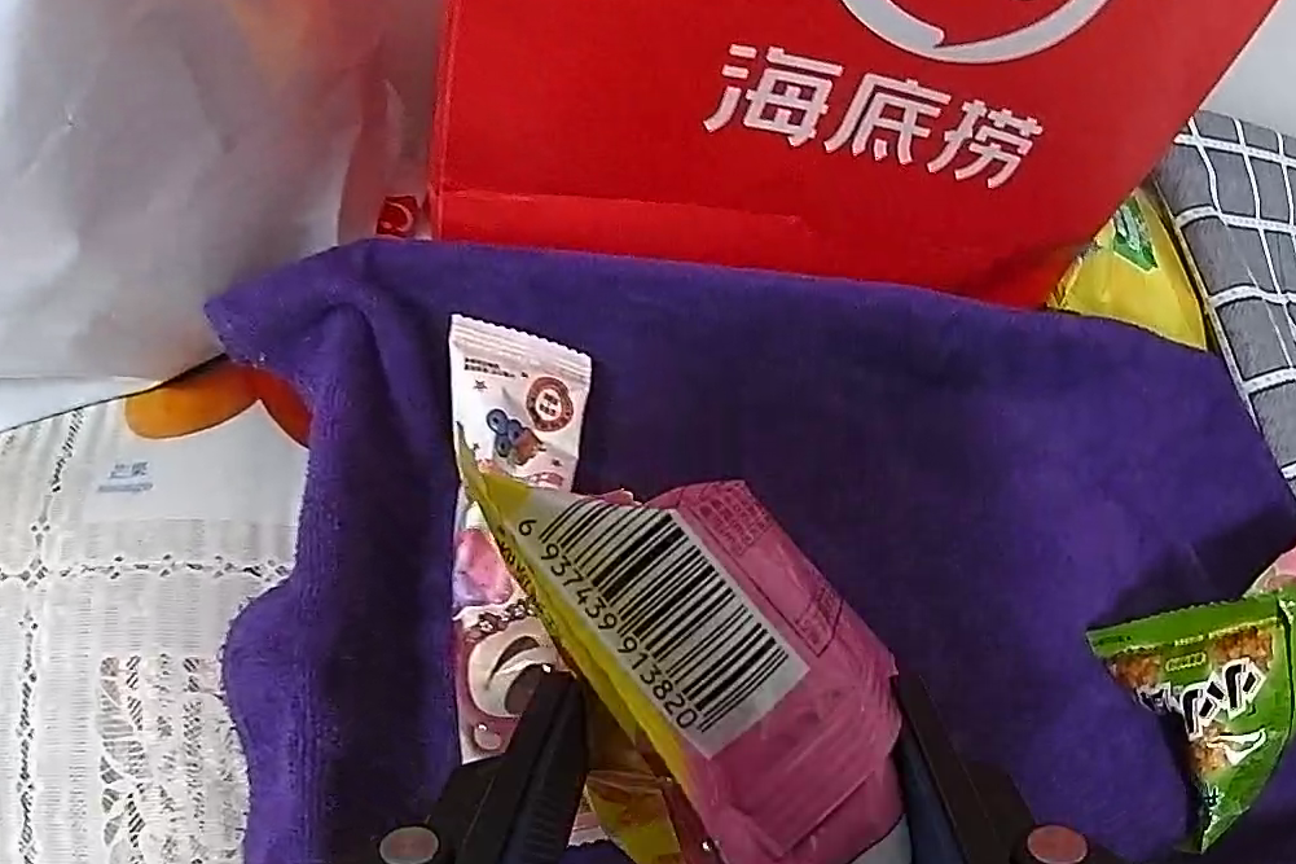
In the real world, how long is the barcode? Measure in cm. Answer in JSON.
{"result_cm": 3.7}
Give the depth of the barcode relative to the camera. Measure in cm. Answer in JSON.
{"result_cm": 10.1}
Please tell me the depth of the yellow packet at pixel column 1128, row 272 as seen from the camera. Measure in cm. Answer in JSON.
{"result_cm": 28.6}
